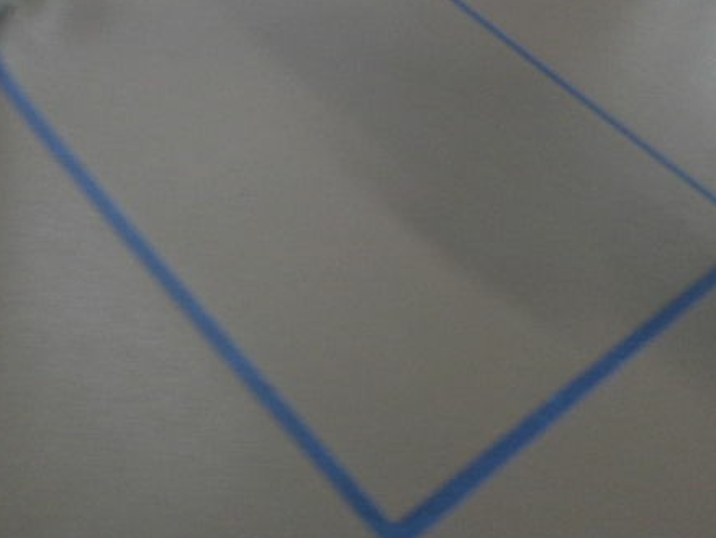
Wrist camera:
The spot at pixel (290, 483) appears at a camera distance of 32.3 cm.
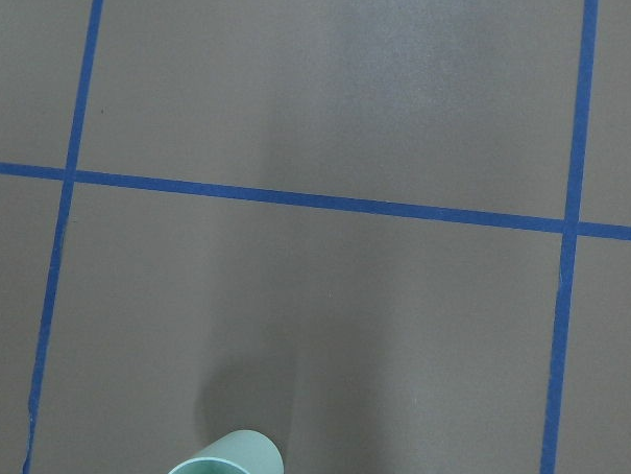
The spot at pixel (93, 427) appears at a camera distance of 39.4 cm.
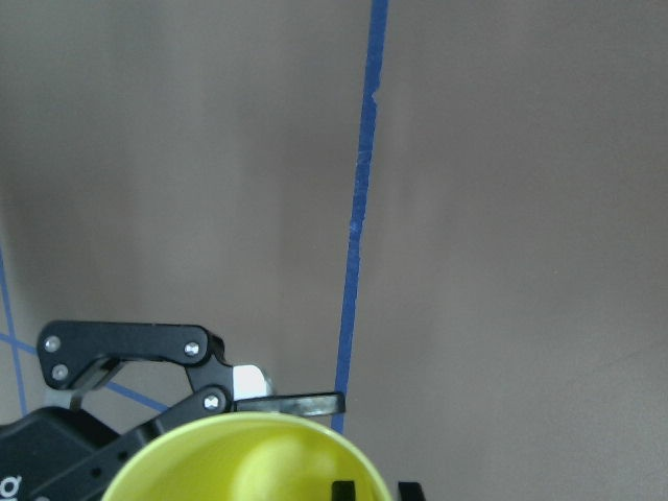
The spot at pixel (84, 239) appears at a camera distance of 44.2 cm.
